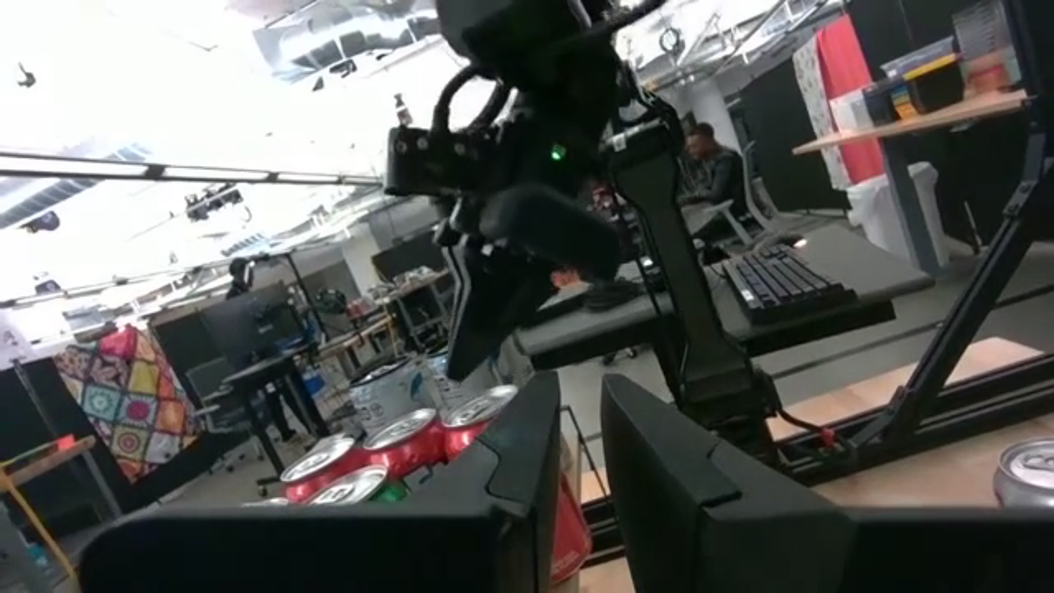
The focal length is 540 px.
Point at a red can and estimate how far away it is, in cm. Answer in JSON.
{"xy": [404, 447], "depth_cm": 34.6}
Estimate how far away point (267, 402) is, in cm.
380.0
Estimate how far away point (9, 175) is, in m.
2.482
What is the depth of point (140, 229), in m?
4.392
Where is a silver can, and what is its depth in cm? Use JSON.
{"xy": [392, 392], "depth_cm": 40.3}
